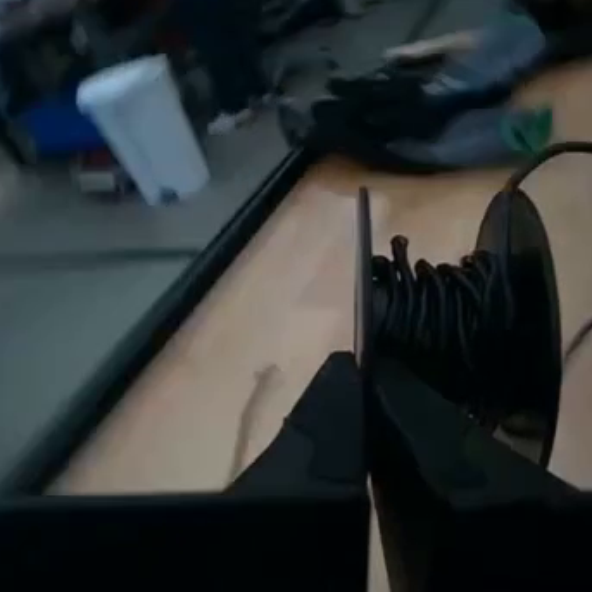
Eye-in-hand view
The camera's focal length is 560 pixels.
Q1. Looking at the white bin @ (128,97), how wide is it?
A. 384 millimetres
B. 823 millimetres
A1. A.

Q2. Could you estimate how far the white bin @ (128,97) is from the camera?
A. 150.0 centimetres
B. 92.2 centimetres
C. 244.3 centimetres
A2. C.

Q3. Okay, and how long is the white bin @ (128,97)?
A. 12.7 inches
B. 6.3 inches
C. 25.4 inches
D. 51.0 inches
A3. C.

